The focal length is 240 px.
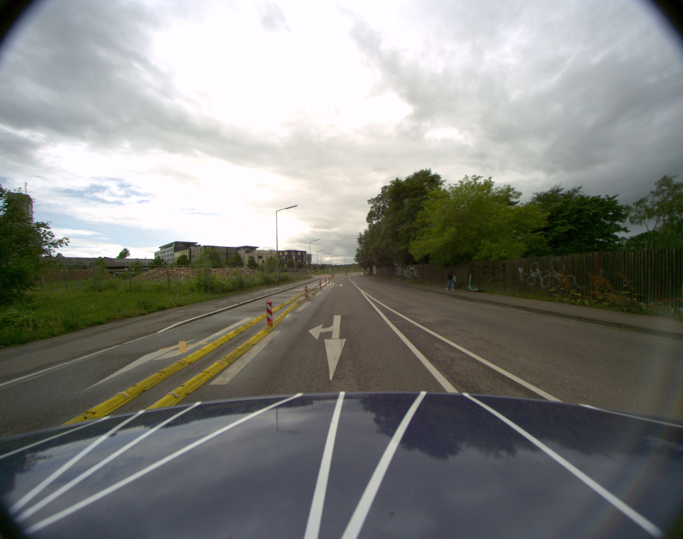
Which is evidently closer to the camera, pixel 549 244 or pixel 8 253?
pixel 8 253

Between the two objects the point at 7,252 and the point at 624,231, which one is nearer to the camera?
the point at 7,252

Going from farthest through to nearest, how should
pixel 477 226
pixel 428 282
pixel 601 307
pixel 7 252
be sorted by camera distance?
pixel 428 282, pixel 477 226, pixel 7 252, pixel 601 307

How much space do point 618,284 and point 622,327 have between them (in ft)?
9.89

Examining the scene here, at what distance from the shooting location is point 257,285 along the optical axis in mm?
21864

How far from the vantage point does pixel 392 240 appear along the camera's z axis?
97.0 ft

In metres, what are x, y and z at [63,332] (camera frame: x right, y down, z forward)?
(-7.31, 1.57, 6.28)

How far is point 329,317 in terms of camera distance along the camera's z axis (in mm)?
8584

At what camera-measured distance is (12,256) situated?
995cm

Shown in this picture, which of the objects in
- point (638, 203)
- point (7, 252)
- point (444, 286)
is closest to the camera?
point (7, 252)

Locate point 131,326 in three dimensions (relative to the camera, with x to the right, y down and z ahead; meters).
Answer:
(-6.69, 1.73, 7.59)

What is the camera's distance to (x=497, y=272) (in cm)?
1450

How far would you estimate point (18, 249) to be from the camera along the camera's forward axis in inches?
411

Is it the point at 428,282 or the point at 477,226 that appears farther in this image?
the point at 428,282

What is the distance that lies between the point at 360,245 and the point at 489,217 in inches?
2016

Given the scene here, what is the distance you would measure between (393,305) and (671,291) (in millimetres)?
8574

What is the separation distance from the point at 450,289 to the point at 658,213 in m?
64.4

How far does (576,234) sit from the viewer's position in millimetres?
47529

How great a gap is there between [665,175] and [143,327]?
8177 centimetres

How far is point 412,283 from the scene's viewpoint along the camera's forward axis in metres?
25.5

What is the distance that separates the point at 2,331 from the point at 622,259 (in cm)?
1839

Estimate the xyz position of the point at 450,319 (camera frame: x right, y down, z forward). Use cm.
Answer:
(365, 161, 813)

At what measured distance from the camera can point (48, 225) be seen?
36.7 feet
